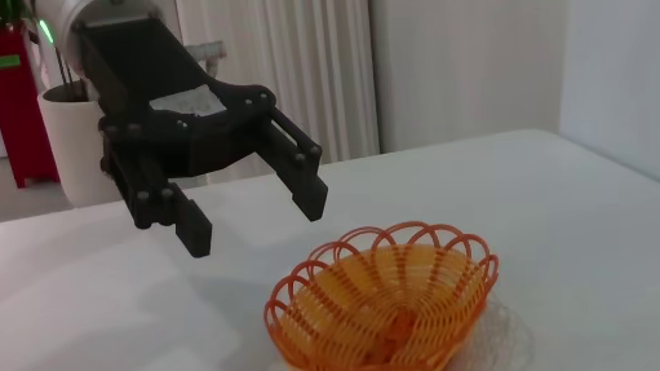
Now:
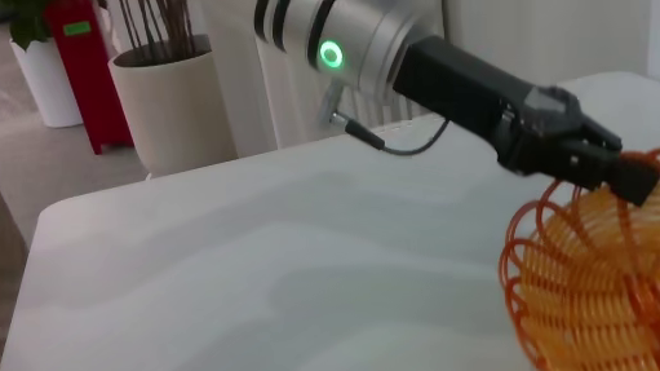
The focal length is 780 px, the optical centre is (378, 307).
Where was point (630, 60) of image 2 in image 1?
[547, 119]
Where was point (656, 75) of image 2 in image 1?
[567, 133]
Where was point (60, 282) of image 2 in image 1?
out of view
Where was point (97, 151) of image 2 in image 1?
[20, 185]
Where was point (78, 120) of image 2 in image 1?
[2, 153]
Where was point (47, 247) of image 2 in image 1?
out of view
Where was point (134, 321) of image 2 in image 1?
[57, 347]
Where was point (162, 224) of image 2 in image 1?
[88, 254]
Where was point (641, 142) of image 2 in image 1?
[551, 194]
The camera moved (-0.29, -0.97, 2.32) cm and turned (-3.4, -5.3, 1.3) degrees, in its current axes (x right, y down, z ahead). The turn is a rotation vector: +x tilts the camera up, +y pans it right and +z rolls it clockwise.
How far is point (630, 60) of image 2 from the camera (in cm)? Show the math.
Match in image 1: (547, 119)
Lens distortion: small
Corrected for the turn = (547, 119) rotated by (3.4, 5.3, -1.3) degrees = (623, 59)
Shift in x = 623 - 630 = -7 px, too small to triangulate
Depth by eye ≈ 115.6 cm
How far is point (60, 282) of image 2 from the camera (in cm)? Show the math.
Match in image 1: out of view, so can't triangulate
Depth by eye ≈ 59.1 cm
